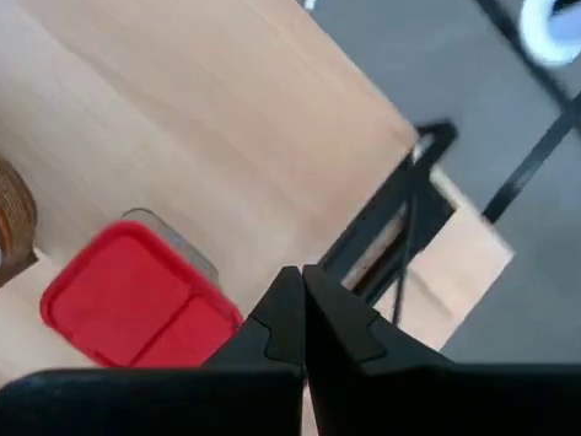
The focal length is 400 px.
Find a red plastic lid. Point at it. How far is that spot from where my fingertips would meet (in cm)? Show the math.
Where the fingertips would meet: pixel (303, 284), depth ≈ 10.9 cm
Red plastic lid: pixel (138, 311), depth ≈ 14.7 cm
Ahead = object depth − fingertip depth = 14.7 − 10.9 = 3.8 cm
Right of the fingertips ≈ -5.7 cm
Down from the fingertips ≈ 1.6 cm
Distance = √(ahead² + right² + down²) = √(3.8² + (-5.7)² + 1.6²) = 7.0 cm
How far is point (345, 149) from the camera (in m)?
0.245
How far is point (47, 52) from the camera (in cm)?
20.2
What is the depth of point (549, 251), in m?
1.539
